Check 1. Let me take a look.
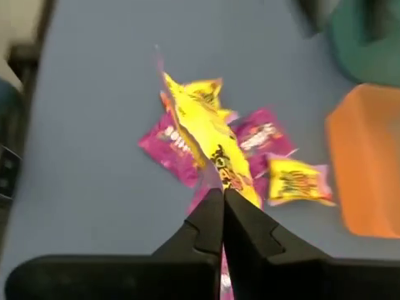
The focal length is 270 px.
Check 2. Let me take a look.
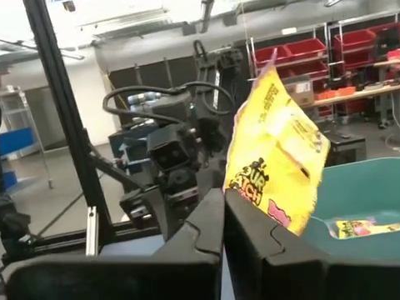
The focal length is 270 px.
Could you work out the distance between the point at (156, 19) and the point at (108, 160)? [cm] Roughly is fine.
approx. 463 cm
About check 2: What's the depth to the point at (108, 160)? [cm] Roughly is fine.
approx. 64 cm
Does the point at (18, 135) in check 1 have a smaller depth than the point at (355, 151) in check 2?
yes
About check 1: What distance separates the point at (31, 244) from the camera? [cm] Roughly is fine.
approx. 25 cm
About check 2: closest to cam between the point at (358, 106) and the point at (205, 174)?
the point at (205, 174)
